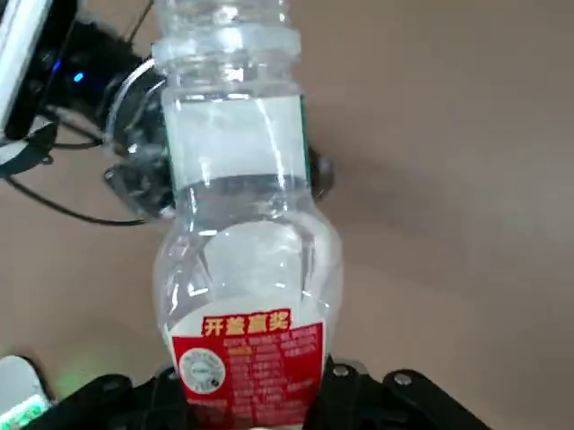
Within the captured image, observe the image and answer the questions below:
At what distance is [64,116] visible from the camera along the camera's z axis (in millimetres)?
299

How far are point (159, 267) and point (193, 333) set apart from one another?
0.021 metres

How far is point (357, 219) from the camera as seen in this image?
558mm

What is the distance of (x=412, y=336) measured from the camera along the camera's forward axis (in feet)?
1.771

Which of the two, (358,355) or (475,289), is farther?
(358,355)

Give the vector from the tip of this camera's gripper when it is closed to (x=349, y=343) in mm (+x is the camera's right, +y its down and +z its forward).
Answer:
(109, 153, 411)

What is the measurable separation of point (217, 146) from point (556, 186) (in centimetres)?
55.6

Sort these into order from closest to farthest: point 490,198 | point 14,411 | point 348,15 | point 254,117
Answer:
point 254,117 → point 490,198 → point 348,15 → point 14,411

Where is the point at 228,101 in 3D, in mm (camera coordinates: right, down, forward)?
(-15, -30, 90)

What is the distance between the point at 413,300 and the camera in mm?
538

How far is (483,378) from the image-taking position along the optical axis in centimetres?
51.4

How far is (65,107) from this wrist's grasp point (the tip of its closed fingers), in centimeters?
26.8

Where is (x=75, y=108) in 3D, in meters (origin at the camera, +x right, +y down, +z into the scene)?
(-0.179, -0.091, 0.290)

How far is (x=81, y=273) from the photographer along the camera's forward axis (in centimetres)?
71.5

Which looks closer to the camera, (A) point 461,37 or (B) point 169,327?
(B) point 169,327

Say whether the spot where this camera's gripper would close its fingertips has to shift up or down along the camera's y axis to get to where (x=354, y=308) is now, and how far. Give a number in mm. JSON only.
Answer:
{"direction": "down", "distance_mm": 95}

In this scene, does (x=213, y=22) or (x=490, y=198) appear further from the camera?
(x=490, y=198)

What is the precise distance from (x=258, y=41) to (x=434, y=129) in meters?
0.494

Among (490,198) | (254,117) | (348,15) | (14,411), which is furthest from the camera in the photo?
(14,411)

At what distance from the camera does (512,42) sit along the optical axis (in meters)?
0.491

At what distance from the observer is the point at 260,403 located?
91 millimetres

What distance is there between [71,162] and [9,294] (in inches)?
13.51

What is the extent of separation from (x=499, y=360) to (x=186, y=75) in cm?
59.1

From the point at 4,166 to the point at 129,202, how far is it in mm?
176

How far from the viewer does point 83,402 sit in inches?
3.73

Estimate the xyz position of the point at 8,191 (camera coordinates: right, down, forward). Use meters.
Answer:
(-0.620, -0.056, 0.764)

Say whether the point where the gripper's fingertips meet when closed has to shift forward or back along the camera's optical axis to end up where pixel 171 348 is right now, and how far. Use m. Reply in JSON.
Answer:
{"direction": "back", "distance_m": 0.066}
